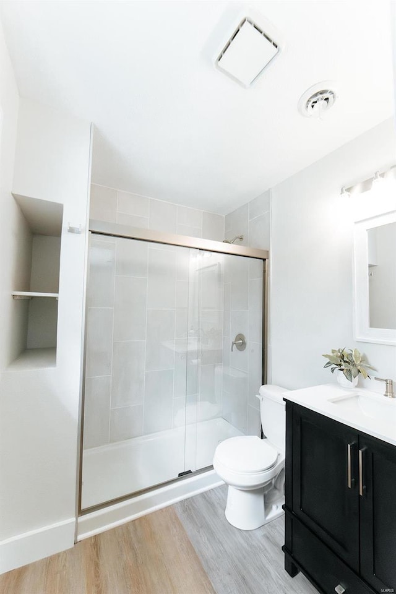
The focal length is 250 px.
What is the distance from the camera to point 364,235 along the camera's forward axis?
152 cm

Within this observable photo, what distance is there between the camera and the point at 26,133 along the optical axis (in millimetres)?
1331

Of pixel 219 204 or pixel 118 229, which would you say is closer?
pixel 118 229

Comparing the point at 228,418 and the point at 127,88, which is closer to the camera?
the point at 127,88

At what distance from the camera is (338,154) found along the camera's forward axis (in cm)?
167

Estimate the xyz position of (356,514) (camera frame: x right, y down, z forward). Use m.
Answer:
(0.63, 0.86, 0.98)

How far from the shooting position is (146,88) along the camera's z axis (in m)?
1.25

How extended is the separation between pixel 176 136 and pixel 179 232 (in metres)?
1.09

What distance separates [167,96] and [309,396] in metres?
1.75

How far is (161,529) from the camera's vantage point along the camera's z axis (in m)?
1.51

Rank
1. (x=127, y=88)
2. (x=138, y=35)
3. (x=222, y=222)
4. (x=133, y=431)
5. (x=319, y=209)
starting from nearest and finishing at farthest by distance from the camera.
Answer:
(x=138, y=35), (x=127, y=88), (x=319, y=209), (x=133, y=431), (x=222, y=222)

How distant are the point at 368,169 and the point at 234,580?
2357mm

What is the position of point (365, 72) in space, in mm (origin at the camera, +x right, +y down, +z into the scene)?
(770, -1028, 1131)

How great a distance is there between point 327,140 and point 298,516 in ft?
7.09

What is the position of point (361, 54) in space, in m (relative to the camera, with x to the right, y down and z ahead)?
(0.69, -1.03, 1.05)

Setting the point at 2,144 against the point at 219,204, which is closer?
the point at 2,144

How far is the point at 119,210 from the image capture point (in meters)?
2.34

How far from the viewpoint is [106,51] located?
3.51 ft

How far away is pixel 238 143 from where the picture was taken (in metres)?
1.65

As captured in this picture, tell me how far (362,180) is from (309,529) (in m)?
1.91

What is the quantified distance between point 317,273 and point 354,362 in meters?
0.65

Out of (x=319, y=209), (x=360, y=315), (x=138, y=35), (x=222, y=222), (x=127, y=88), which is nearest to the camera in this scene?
(x=138, y=35)

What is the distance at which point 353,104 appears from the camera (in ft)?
4.29
